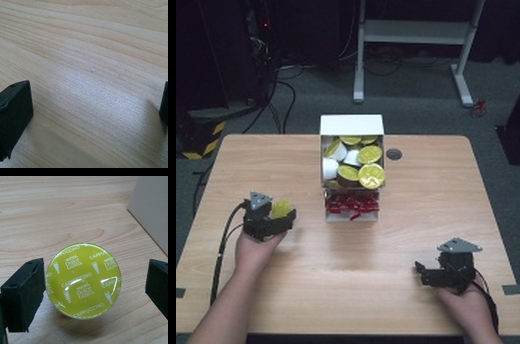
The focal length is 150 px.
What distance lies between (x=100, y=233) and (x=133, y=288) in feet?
0.254

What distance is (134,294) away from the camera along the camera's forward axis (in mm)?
142

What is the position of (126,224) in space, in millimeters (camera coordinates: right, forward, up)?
(57, 205, 48)

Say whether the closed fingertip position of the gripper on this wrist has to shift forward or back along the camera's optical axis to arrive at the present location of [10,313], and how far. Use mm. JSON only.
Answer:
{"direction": "back", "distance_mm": 47}

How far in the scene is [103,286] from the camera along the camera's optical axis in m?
0.102

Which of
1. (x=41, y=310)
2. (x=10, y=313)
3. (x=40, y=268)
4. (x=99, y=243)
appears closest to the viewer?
(x=10, y=313)

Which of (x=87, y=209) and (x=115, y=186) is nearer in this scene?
(x=87, y=209)

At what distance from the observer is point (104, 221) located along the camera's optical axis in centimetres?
20.2

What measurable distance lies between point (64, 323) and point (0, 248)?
0.100 meters

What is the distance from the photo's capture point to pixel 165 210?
16.5 cm

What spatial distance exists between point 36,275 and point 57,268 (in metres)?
0.019

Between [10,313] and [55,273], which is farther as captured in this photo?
[55,273]

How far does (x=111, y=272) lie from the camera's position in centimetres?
10.5

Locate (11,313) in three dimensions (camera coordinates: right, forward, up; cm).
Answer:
(-3.2, 6.5, -2.4)

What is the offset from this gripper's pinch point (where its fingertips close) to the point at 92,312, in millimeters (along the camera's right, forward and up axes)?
(-2, -15, -27)

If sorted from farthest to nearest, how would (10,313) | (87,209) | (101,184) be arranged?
(101,184) → (87,209) → (10,313)

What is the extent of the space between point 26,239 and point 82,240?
0.204 ft

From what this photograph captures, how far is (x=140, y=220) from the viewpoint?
204 millimetres

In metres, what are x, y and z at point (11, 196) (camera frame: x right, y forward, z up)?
(-0.101, 0.208, 0.089)

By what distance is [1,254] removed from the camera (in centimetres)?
14.8

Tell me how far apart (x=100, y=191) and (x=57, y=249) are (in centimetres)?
14.2

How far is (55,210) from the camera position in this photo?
0.665 ft

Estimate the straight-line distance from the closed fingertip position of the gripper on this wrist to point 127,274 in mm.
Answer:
56

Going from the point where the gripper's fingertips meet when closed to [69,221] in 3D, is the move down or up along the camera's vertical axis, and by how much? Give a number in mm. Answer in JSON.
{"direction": "up", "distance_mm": 55}

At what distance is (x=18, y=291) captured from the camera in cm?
6.3

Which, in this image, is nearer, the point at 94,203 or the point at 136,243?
the point at 136,243
